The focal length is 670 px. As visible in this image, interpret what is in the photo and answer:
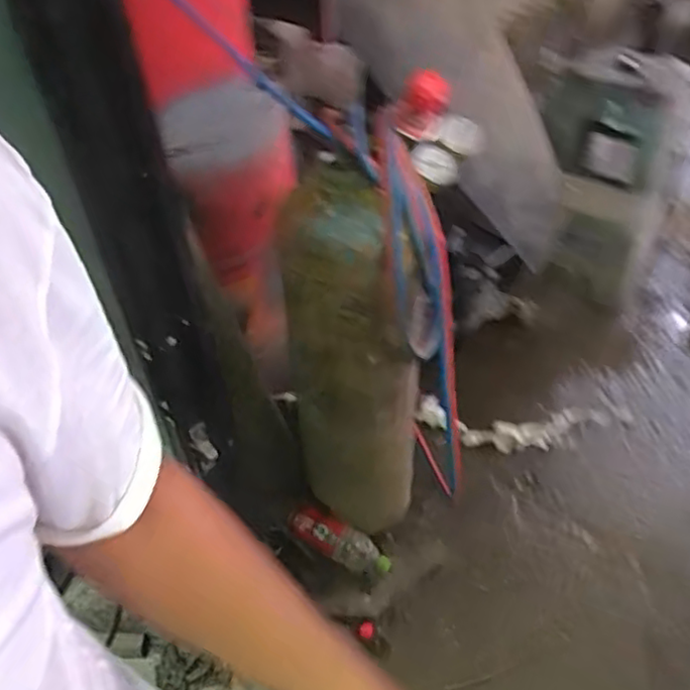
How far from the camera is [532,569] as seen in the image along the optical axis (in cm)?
153.4

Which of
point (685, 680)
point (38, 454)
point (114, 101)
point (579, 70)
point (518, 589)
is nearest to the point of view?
point (38, 454)

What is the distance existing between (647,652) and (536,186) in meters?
1.156

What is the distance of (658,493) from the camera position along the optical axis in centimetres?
167.8

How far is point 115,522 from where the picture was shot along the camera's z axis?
1.092ft

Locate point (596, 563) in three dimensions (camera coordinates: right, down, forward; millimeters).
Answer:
(575, 499, 1539)

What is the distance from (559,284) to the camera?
2.115 m

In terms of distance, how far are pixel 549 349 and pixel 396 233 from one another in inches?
40.03

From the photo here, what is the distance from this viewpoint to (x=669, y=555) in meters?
1.554

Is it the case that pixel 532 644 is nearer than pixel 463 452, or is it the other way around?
pixel 532 644

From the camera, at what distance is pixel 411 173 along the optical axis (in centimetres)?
102.9

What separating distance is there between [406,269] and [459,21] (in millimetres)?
763

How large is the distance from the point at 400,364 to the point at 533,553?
655 mm

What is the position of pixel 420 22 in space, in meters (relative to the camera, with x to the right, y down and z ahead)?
(0.171, -0.735, 1.534)

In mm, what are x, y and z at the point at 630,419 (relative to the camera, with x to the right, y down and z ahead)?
(768, 199, 1809)

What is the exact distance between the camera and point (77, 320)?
0.290 meters

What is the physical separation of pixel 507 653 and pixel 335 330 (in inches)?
31.35

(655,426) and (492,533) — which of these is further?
(655,426)

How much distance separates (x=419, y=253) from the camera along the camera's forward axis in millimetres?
1087

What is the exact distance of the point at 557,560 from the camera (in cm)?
154.9

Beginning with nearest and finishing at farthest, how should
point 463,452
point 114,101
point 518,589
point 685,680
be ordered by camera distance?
point 114,101, point 685,680, point 518,589, point 463,452

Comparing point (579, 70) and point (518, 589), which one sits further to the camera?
point (579, 70)

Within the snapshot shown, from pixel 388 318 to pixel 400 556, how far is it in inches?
26.01
